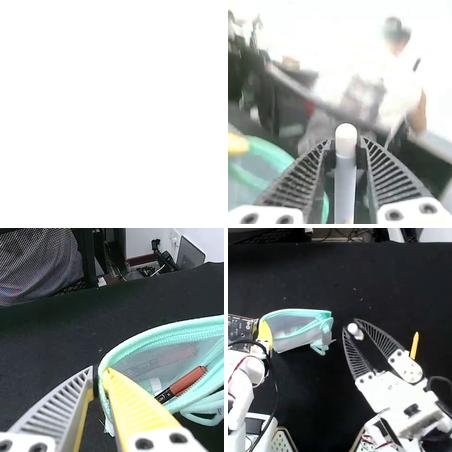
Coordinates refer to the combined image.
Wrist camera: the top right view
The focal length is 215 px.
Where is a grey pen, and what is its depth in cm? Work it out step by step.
Pixel: (345, 176)
Edge pixels: (334, 173), (356, 173)
Span in pixels = 356 - 334 = 22 px
Actual span ≈ 1.4 cm
Depth = focal length × actual span / span in pixels = 215 × 1.4 / 22 = 13.7 cm
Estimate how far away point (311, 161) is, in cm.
10.5
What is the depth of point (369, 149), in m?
0.124
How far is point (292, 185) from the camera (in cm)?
8.9
